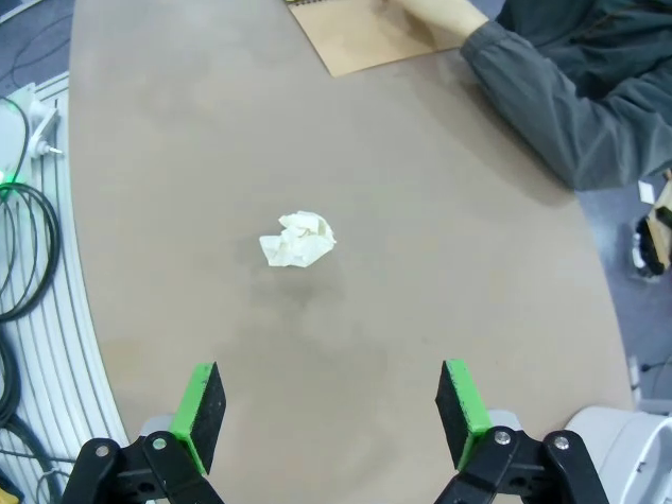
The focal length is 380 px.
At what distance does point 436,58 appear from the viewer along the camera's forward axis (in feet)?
1.485

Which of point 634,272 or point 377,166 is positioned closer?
point 377,166

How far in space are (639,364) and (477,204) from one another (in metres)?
1.764

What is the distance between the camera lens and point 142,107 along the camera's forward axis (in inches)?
15.23

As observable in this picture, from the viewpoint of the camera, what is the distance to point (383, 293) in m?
0.381

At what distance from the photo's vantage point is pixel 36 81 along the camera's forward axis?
4.222ft

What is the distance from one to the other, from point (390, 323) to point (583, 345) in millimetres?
258

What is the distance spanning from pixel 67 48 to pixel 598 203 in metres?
2.634

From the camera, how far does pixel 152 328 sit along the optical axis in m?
0.344

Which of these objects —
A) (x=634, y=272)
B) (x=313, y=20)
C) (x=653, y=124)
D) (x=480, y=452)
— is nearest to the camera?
(x=480, y=452)

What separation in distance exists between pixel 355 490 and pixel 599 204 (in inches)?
69.91

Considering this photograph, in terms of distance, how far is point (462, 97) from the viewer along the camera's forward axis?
17.50 inches

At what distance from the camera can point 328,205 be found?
0.392 m

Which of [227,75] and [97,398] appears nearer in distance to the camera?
[227,75]

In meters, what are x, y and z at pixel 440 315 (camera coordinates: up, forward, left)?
(-0.065, 0.384, -0.107)

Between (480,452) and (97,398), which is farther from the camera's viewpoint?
(97,398)

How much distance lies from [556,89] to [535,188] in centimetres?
12.7

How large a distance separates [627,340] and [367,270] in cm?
175.3

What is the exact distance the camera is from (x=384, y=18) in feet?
1.493

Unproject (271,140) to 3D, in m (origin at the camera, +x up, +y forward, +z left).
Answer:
(0.120, 0.398, 0.069)

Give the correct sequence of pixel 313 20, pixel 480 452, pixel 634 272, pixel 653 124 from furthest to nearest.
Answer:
pixel 634 272 > pixel 313 20 > pixel 653 124 > pixel 480 452

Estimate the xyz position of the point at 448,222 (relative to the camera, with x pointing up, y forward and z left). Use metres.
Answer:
(0.033, 0.406, -0.122)

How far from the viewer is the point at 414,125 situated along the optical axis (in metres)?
0.425
